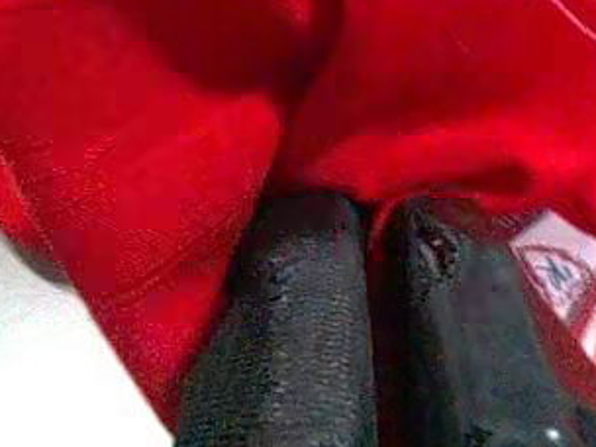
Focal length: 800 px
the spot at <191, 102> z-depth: 74 mm
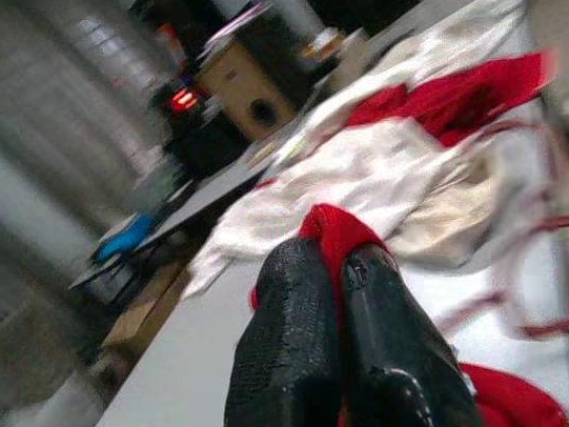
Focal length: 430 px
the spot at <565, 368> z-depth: 257 mm
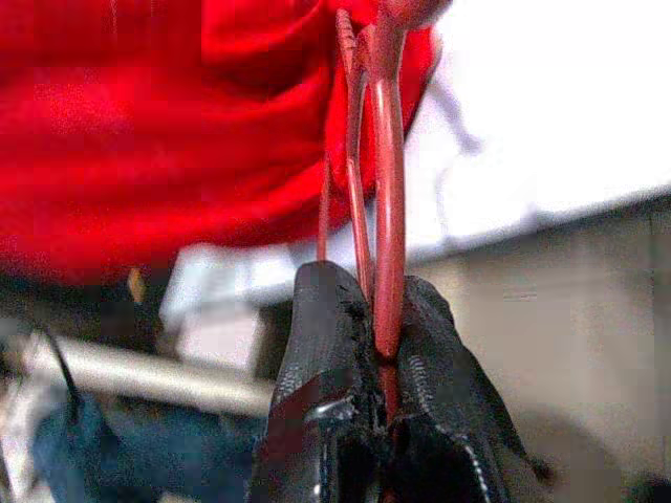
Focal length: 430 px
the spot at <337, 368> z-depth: 62 mm
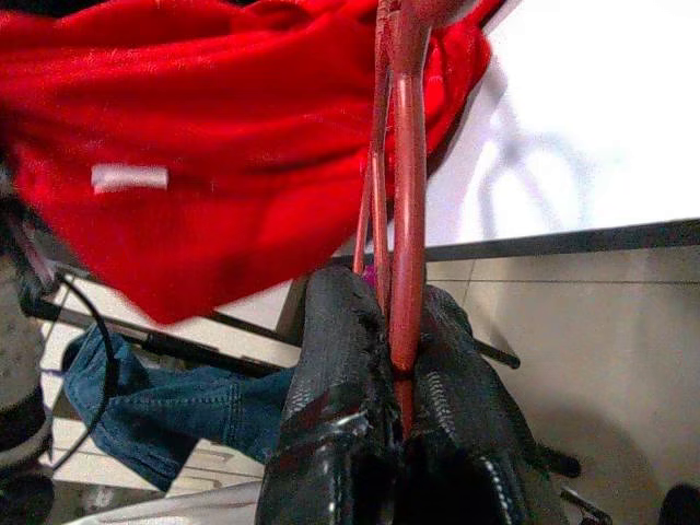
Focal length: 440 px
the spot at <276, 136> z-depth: 242 mm
